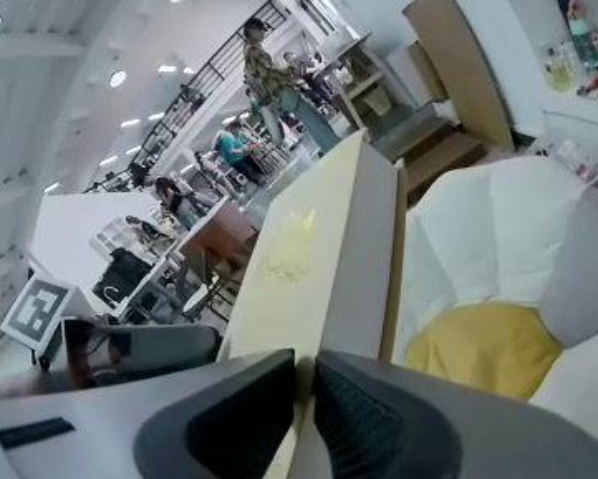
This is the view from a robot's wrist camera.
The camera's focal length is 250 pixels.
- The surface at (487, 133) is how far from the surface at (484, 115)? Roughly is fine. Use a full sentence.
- The straight-line distance between the surface at (484, 115) and the surface at (487, 133) is 14 centimetres.
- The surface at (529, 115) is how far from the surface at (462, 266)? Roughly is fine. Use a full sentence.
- The straight-line distance between the surface at (462, 266) and the surface at (529, 115) is 98 centimetres.
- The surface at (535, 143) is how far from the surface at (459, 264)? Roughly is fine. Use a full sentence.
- The straight-line distance between the surface at (459, 264) and the surface at (535, 143) is 59 centimetres.
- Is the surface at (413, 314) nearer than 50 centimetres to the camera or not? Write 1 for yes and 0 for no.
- 0
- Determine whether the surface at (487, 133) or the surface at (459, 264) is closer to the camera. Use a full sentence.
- Measured from the camera, the closer of the surface at (487, 133) and the surface at (459, 264) is the surface at (459, 264).
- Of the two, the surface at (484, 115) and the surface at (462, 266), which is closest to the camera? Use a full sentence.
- Between the surface at (484, 115) and the surface at (462, 266), the lens is nearest to the surface at (462, 266).
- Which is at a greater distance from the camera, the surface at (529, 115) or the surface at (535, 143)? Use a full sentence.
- In terms of distance to the camera, between the surface at (529, 115) and the surface at (535, 143) the larger belongs to the surface at (529, 115).
